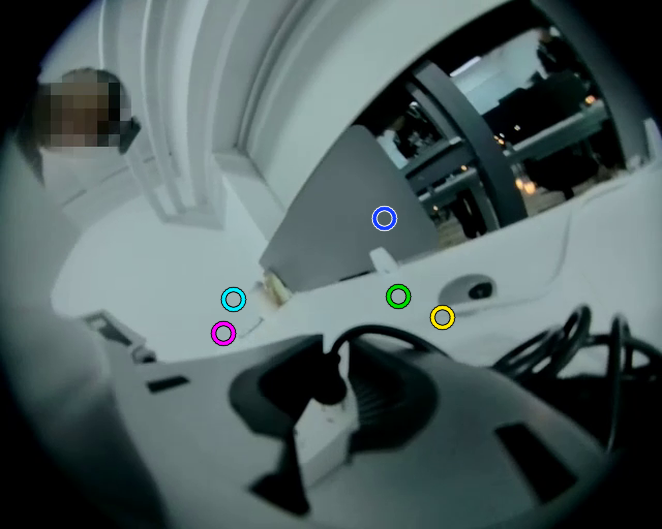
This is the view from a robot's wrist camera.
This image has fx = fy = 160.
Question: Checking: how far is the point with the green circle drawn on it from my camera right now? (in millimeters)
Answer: 227 millimetres or so.

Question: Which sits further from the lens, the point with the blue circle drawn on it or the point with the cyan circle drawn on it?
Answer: The point with the cyan circle drawn on it is deeper.

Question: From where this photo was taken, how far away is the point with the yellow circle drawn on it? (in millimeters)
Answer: Close to 141 millimetres.

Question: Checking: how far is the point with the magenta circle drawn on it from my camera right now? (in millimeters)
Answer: I'd estimate 1124 millimetres.

